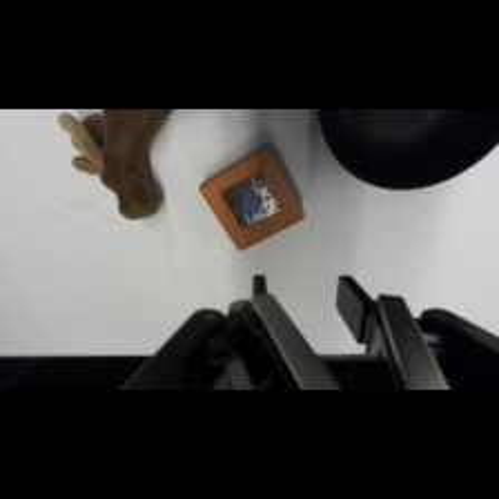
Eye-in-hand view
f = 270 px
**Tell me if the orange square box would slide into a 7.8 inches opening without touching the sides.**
Yes

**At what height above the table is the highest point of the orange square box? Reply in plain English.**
Measured up from the table, the highest point of the orange square box is at 1.4 inches.

